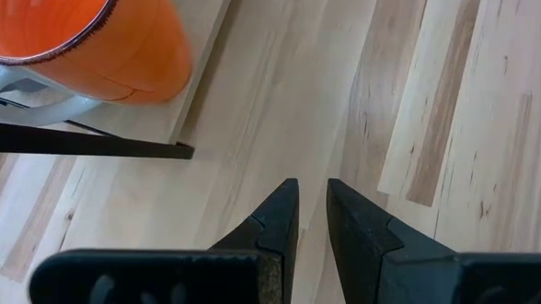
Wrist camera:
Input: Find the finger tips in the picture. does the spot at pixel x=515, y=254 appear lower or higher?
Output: The spot at pixel x=515, y=254 is lower in the picture.
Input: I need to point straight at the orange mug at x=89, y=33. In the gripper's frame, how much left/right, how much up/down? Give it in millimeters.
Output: In the gripper frame, pointing the fingers straight at the orange mug at x=89, y=33 calls for a shift of 94 millimeters left and 55 millimeters up.
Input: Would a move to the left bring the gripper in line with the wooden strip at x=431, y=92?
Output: no
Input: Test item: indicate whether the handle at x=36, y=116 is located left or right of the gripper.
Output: That's left.
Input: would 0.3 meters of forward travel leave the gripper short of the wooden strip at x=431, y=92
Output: no
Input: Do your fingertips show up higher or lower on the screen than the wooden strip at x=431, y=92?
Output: In the image, the fingertips appear lower than the wooden strip at x=431, y=92.
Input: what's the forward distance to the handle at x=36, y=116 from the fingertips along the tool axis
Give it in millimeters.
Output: Roughly 84 millimeters.
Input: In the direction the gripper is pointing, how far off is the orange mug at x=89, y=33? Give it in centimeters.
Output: 3.5 centimeters more.
